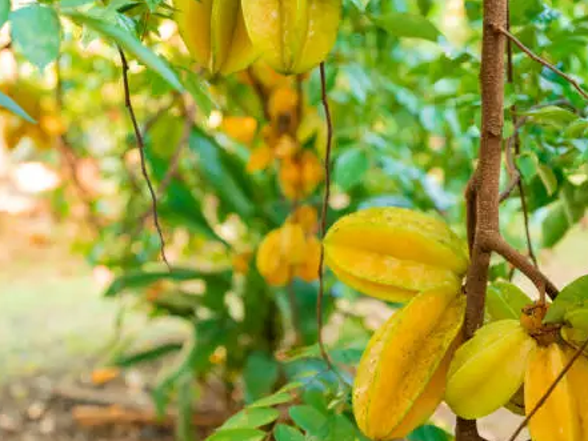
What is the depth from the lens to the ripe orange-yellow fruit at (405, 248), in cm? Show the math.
Edges: (323, 253), (468, 254)
True size across the view ≈ 14.1 cm
Apparent size = √((468 − 323)² + (254 − 253)²) = 145 px
Focal length ≈ 790 px
Distance from the camera = focal length × true size / apparent size = 790 × 14.1 / 145 = 76.8 cm
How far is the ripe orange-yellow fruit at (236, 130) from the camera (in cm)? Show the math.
Edges: (220, 127), (257, 127)
True size across the view ≈ 9.0 cm
Apparent size = 257 − 220 = 37 px
Distance from the camera = focal length × true size / apparent size = 790 × 9.0 / 37 = 192.2 cm
